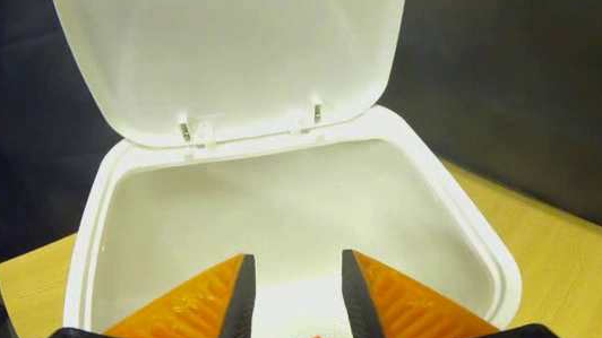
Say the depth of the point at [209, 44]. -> About 20.1cm.
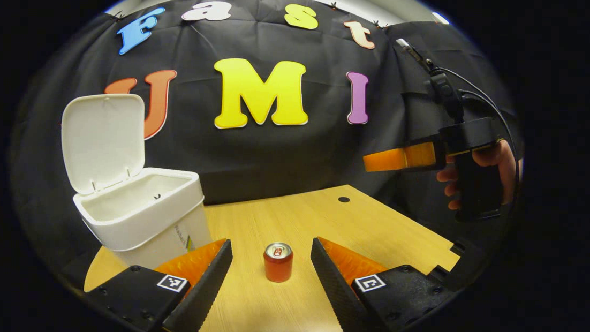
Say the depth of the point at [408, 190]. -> About 84.9cm.
